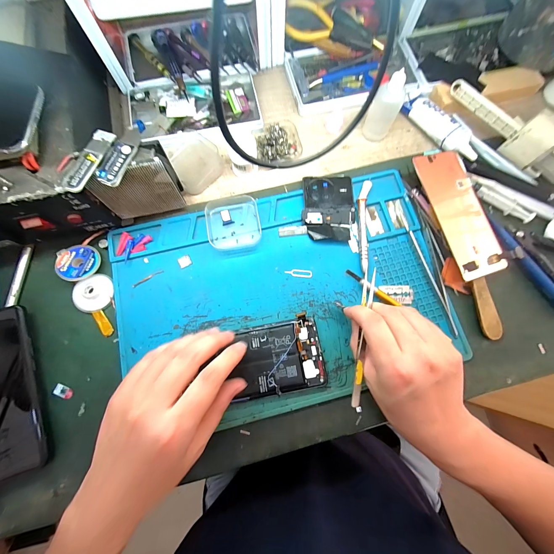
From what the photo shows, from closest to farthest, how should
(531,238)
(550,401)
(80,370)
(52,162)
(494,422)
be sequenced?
(52,162) → (80,370) → (531,238) → (550,401) → (494,422)

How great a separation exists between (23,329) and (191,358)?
0.215 meters

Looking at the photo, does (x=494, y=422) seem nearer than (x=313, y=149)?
No

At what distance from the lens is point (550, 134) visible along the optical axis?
295 millimetres

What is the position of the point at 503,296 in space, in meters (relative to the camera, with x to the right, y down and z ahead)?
(0.270, 0.023, 0.301)

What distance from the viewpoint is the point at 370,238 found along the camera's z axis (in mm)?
313

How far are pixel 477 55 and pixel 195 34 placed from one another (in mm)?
429

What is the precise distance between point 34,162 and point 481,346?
49.0 centimetres

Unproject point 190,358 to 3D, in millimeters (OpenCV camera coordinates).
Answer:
(-68, 64, 199)

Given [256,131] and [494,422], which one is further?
[494,422]

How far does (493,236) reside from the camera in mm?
307

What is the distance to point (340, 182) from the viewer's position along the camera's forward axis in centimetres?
32.5

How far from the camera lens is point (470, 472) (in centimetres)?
21.0

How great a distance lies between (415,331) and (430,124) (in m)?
0.292

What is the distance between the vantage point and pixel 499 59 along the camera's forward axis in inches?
15.03

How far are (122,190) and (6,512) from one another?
1.098ft

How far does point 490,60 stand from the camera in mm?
380

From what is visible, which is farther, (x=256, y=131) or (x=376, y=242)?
(x=256, y=131)

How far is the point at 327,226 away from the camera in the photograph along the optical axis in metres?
0.313

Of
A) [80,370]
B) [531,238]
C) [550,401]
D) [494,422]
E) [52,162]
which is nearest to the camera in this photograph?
[52,162]

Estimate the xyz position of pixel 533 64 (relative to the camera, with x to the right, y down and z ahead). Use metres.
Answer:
(0.363, -0.301, 0.357)

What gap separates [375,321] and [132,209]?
0.941 feet

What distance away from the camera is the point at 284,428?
0.264 metres
